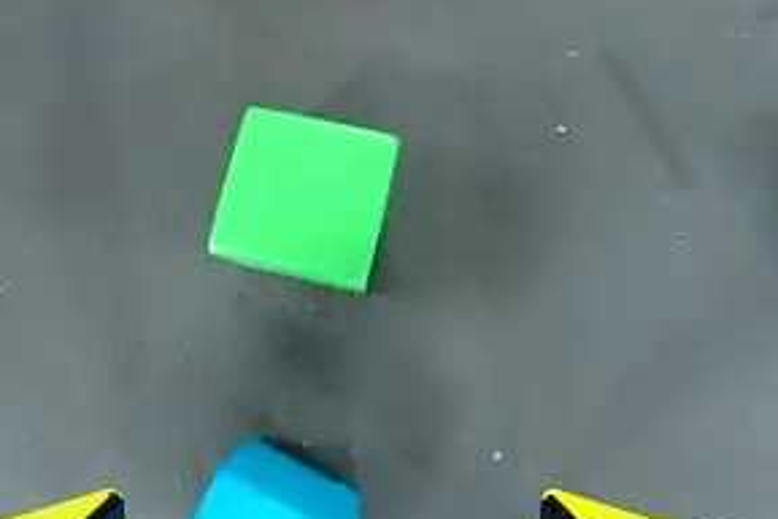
Input: I'm about to grab the green cube located at (301,209). How wide is it in cm?
Output: 2.8 cm
